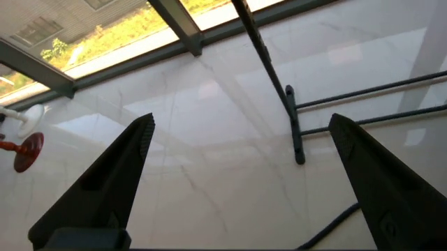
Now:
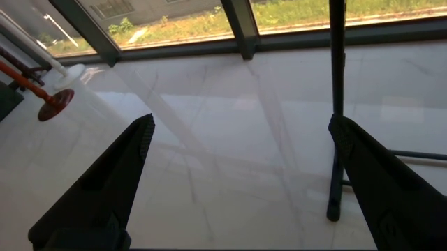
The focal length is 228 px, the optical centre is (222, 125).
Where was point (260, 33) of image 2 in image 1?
[201, 28]
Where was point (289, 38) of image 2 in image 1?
[227, 28]
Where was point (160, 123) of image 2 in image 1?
hidden
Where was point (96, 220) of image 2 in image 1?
on the gripper
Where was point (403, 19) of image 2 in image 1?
out of view
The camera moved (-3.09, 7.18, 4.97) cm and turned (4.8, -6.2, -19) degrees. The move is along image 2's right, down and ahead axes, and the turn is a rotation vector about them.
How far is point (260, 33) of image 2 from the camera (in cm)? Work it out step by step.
Match in image 1: (201, 28)
Lens distortion: small
With the camera's turn undone = (201, 28) rotated by (-4.8, 6.2, 19) degrees = (254, 52)
Parallax in y = 52 - 33 = 19 px
Pixels from centre = 52 - 125 = -73 px
Depth = (focal length * move down - pixels from centre * move ahead) / parallax = (228 * 7.18 - (-73) * 4.97) / 19 = (1637.04 - (-362.81)) / 19 = 1999.85 / 19 = 105.3 cm
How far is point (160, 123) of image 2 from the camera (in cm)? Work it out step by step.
Match in image 1: hidden, so can't triangulate
Depth ≈ 97.6 cm
